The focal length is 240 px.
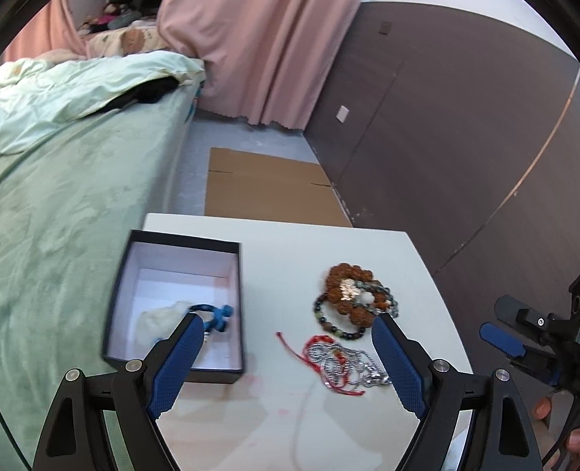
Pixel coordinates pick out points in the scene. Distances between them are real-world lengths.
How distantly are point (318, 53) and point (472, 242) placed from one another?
1.358 metres

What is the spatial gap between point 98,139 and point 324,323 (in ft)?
1.699

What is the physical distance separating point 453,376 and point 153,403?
0.098m

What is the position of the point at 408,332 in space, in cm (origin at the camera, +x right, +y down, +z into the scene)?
(16.0, 12.7, 27.7)

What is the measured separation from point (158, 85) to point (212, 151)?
0.717 m

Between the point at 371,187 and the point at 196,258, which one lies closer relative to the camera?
the point at 196,258

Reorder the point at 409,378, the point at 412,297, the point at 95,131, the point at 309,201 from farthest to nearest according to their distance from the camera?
1. the point at 309,201
2. the point at 95,131
3. the point at 412,297
4. the point at 409,378

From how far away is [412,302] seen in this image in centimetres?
31.4

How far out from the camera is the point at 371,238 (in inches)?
15.01

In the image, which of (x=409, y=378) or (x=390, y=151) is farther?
(x=390, y=151)

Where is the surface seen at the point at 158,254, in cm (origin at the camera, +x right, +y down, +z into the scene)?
(-12.3, 1.6, 20.2)

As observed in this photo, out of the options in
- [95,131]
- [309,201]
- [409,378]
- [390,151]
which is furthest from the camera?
[309,201]

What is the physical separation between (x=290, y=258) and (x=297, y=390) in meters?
0.157

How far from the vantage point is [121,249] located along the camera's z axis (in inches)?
9.00

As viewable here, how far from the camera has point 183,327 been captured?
8.7 cm

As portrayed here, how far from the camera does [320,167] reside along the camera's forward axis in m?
1.450

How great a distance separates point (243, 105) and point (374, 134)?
0.901 meters

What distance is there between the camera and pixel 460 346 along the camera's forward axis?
27.9 cm

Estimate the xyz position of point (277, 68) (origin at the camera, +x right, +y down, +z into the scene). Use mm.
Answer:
(-73, -1048, 1245)

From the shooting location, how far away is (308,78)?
131.6 centimetres

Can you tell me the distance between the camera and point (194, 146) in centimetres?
119.6

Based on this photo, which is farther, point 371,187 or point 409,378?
point 371,187

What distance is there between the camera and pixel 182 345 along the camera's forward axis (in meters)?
0.081
